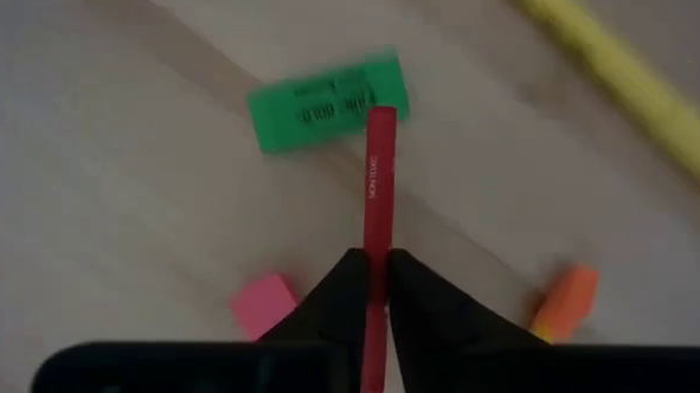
Input: I'd like the distance from the camera to the pink eraser seen at (264, 305).
Output: around 4.7 inches
Input: How far off is the spot at pixel (256, 210) from whoever took this picture?
Output: around 5.0 inches
Input: Quick check: how far is the red crayon seen at (378, 188) from the green eraser seen at (328, 101)?
Output: around 1.3 inches
Input: How far does the spot at pixel (672, 136) lie from the point of view of this shot?
Output: around 4.6 inches
Input: Distance of the red crayon seen at (378, 188) from the lens?
Output: around 4.1 inches
Input: Am I right that the spot at pixel (52, 34) is closer to the camera than the spot at pixel (155, 352), or not? (yes/no)
Output: no
Input: Range to the green eraser seen at (328, 101)?
Output: around 4.7 inches
